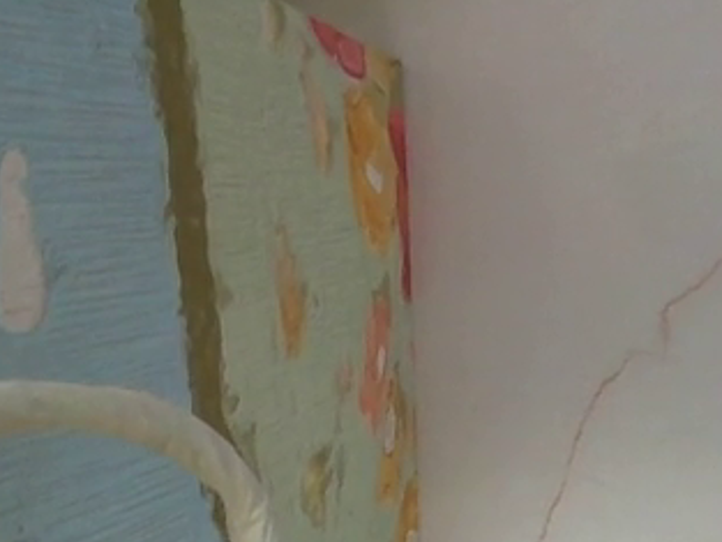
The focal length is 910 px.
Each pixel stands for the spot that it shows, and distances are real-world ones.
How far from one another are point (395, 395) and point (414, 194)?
0.058m

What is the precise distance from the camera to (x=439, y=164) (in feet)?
0.869

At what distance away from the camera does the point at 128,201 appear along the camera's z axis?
13.0cm

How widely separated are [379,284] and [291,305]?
60mm

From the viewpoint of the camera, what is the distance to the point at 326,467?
0.663 feet

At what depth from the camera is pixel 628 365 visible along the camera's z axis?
0.254 metres

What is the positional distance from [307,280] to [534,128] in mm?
94

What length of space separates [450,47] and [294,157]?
9.1 centimetres

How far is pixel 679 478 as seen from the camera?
9.93 inches

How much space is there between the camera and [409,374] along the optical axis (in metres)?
0.267

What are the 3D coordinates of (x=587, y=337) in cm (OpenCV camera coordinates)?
(6.2, 1.9, 25.7)

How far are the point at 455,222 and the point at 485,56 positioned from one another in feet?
0.148

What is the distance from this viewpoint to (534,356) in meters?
0.261

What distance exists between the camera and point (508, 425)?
0.870 feet

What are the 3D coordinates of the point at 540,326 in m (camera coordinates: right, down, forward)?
(0.050, 0.016, 0.260)

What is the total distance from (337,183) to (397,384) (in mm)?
69

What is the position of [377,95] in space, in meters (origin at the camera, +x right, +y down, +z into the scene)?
(0.004, -0.045, 0.244)

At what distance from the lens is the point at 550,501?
263mm
